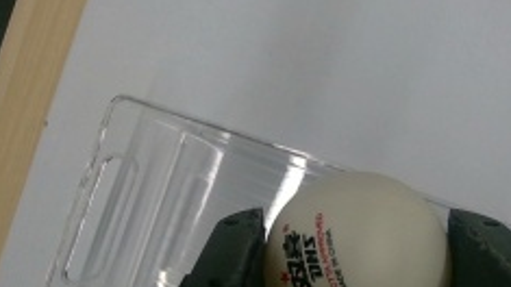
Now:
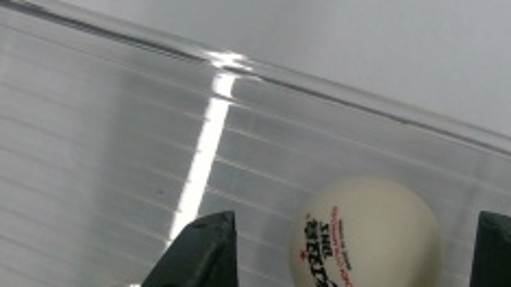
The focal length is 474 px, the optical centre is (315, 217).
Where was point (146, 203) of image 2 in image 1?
hidden
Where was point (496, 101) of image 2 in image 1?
[505, 199]
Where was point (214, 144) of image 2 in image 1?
hidden
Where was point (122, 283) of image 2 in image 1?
hidden
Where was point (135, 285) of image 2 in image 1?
hidden
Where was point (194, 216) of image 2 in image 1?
hidden
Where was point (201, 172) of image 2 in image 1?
hidden
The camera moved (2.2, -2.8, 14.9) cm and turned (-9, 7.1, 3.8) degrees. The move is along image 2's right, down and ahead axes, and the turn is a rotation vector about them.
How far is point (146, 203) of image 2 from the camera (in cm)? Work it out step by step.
Same point in image 1: hidden, so can't triangulate
Depth by eye ≈ 16.6 cm
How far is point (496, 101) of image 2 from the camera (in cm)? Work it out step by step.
Same point in image 1: (505, 199)
Lens distortion: small
Corrected for the turn = (505, 199) rotated by (9, -7.1, -3.8) degrees = (439, 115)
Shift in x = 439 - 496 = -57 px
Pixels from centre = 439 - 315 = 124 px
Depth = (focal length · move right - pixels from centre · move ahead) / shift = (474 · 2.2 - 124 · 14.9) / (-57) = (1042.8 - 1847.6) / (-57) = -804.8 / (-57) = 14.1 cm
